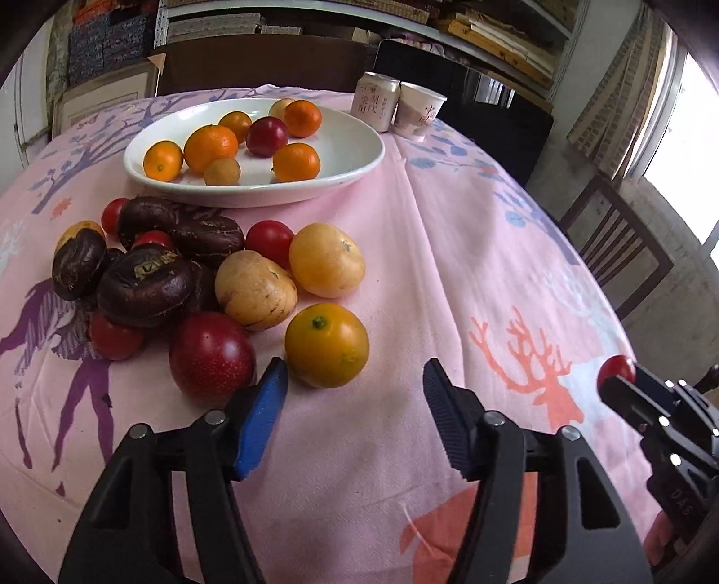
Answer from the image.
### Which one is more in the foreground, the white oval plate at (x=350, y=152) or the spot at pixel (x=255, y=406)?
It's the spot at pixel (x=255, y=406).

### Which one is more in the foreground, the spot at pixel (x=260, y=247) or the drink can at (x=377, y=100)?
It's the spot at pixel (x=260, y=247).

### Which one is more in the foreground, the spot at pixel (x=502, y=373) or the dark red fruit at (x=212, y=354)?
It's the dark red fruit at (x=212, y=354).

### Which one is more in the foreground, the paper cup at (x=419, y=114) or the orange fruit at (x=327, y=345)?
It's the orange fruit.

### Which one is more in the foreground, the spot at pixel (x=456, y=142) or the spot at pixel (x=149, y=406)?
It's the spot at pixel (x=149, y=406).

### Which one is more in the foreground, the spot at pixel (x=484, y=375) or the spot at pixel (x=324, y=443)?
It's the spot at pixel (x=324, y=443).

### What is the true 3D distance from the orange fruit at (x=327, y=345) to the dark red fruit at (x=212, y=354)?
It comes to 44 mm.

